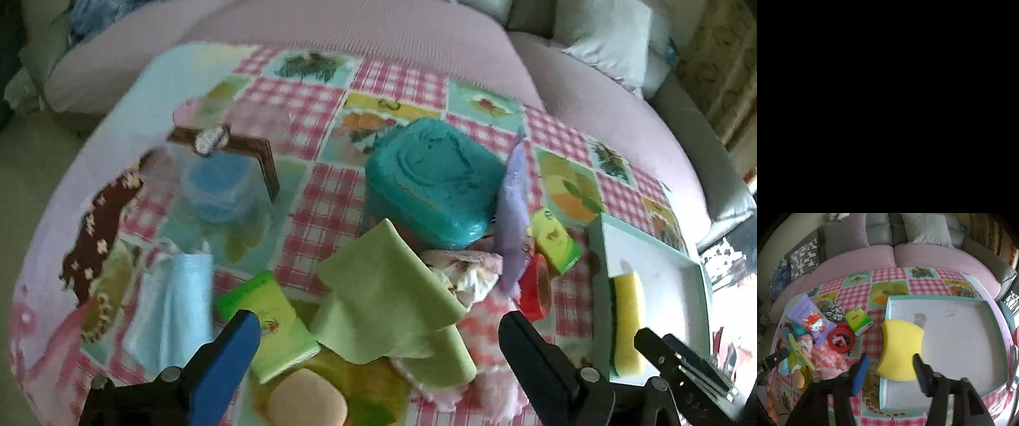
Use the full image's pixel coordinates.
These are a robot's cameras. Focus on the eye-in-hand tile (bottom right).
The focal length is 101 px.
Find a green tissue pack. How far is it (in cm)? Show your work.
Location: (858, 321)
Edge pixels: (849, 327), (867, 314)
Size in the image = sqrt((867 - 849)^2 + (327 - 314)^2) = 22 px
Real size ≈ 4.8 cm
Distance = focal length * real size / size in the image = 101 * 4.8 / 22 = 22.0 cm
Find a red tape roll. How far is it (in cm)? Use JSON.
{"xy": [841, 341], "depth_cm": 20.1}
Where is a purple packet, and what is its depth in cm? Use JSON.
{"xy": [811, 321], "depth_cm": 15.2}
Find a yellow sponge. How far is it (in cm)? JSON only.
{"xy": [901, 349], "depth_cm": 14.4}
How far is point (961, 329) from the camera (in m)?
0.19
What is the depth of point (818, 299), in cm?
31.6
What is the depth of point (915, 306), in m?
0.23
